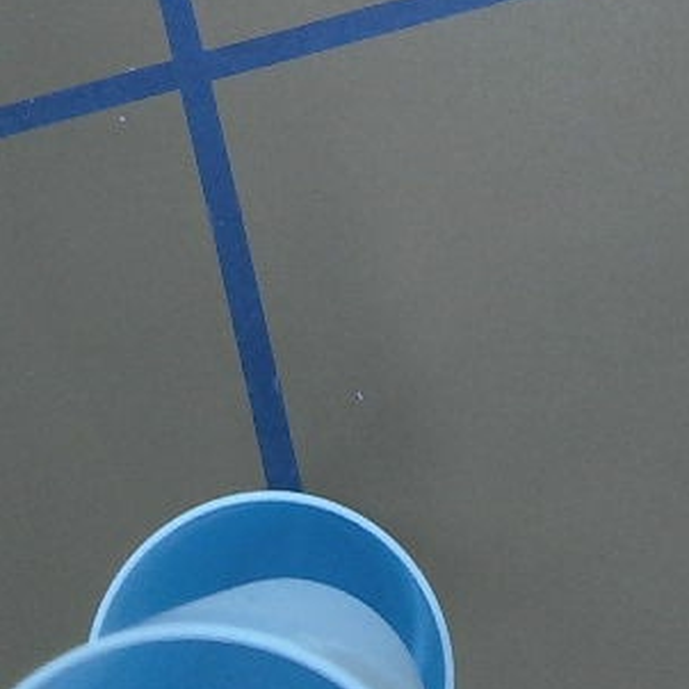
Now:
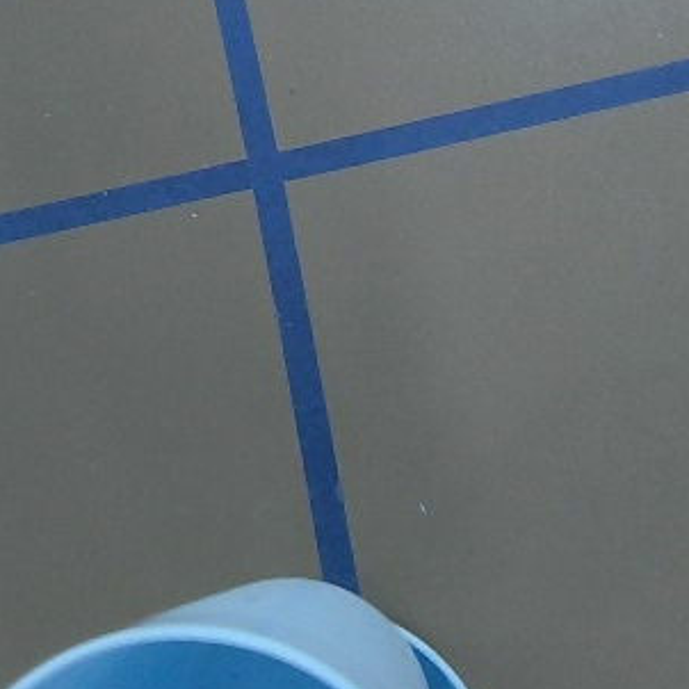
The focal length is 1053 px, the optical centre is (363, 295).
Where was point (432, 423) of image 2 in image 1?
[367, 311]
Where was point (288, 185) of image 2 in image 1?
[216, 84]
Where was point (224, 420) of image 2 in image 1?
[161, 320]
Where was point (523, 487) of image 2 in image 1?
[460, 369]
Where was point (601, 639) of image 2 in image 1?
[541, 513]
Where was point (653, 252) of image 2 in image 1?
[580, 133]
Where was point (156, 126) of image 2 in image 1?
[80, 31]
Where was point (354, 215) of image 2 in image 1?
[283, 111]
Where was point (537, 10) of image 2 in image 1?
out of view
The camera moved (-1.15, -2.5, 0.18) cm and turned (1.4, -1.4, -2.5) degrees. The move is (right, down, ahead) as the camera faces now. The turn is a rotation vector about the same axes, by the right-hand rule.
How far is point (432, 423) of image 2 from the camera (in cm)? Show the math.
Same point in image 1: (367, 311)
Lens distortion: small
Corrected for the turn = (367, 311) rotated by (-1.4, 1.4, 2.5) degrees = (391, 337)
Parallax in y = 337 − 423 = -86 px
Pixels from centre = 337 − 295 = 42 px
Depth = (focal length × move down − pixels from centre × move ahead) ÷ parallax = (1053 × (-2.5) − 42 × 0.18) ÷ (-86) = (-2632.5 − 7.56) ÷ (-86) = -2640.06 ÷ (-86) = 30.7 cm
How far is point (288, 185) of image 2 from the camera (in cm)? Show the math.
Same point in image 1: (216, 84)
Lens distortion: small
Corrected for the turn = (216, 84) rotated by (-1.4, 1.4, 2.5) degrees = (251, 106)
Parallax in y = 106 − 185 = -79 px
Pixels from centre = 106 − 295 = -189 px
Depth = (focal length × move down − pixels from centre × move ahead) ÷ parallax = (1053 × (-2.5) − (-189) × 0.18) ÷ (-79) = (-2632.5 − (-34.02)) ÷ (-79) = -2598.48 ÷ (-79) = 32.9 cm
